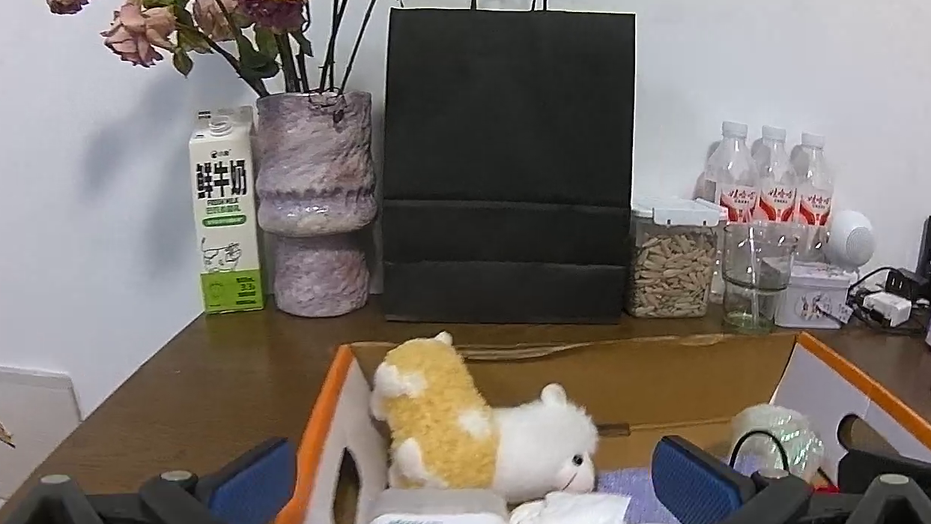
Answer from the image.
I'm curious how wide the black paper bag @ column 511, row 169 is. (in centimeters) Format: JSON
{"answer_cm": 25.3}
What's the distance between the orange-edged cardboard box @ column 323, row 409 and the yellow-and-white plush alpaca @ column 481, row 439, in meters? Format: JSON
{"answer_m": 0.081}
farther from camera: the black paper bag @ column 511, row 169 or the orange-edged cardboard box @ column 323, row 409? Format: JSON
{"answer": "black paper bag"}
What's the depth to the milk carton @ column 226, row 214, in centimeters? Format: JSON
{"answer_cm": 57.5}
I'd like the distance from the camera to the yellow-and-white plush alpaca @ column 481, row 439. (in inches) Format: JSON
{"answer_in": 11.1}
